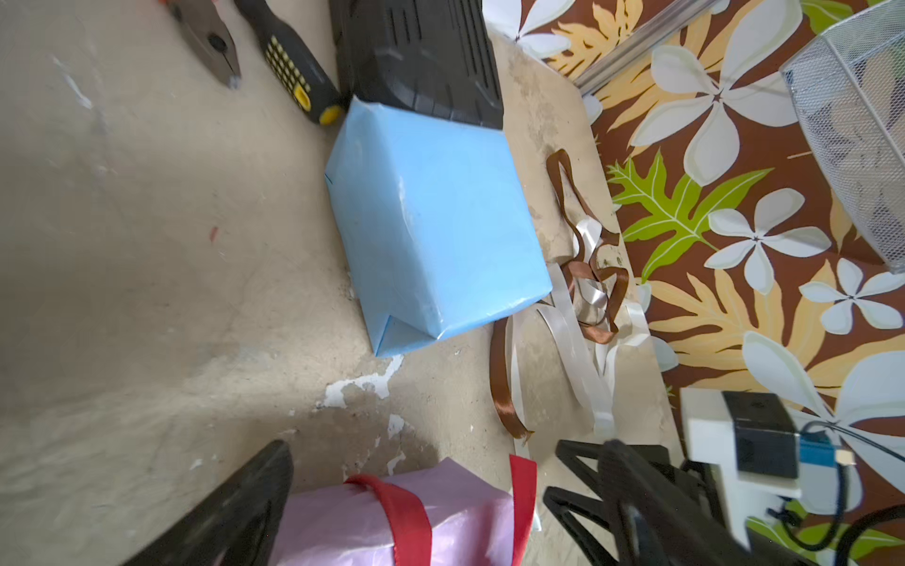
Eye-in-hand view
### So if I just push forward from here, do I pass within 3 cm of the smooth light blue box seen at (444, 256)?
Yes.

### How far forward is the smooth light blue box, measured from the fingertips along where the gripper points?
Estimated 11.0 cm.

